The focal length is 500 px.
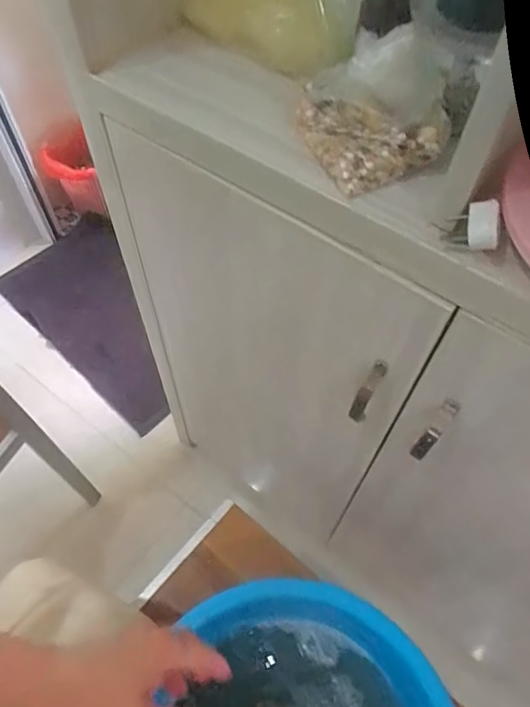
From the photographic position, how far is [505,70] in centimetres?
27.8

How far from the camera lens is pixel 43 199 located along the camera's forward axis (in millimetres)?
1405

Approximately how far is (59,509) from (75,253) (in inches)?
29.73

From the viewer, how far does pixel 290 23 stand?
18.13 inches

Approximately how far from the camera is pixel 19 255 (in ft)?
4.827

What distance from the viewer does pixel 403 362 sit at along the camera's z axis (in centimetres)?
45.9

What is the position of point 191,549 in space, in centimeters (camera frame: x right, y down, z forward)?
(-10.0, 26.4, 68.0)

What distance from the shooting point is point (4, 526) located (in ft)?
3.419

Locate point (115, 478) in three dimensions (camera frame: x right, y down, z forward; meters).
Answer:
(-0.343, 0.288, 1.159)

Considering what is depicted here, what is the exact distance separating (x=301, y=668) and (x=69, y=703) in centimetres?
33.7

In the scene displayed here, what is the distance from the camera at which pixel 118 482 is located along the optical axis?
3.789 ft

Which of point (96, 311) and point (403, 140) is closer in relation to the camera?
point (403, 140)

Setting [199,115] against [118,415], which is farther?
[118,415]

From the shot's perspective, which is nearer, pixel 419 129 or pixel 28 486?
pixel 419 129

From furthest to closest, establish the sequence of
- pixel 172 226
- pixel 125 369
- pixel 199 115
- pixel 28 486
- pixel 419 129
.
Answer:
pixel 125 369 > pixel 28 486 > pixel 172 226 > pixel 199 115 > pixel 419 129

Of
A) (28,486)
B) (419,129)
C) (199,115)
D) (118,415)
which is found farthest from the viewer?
(118,415)

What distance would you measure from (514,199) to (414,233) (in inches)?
2.64

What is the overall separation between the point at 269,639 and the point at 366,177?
507 mm

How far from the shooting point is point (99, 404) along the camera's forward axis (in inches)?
49.09

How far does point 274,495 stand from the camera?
1.112 m

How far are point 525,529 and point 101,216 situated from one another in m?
1.357

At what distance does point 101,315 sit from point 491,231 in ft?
3.970

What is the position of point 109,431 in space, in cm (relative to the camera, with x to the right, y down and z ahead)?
(-37.2, 18.8, 120.8)
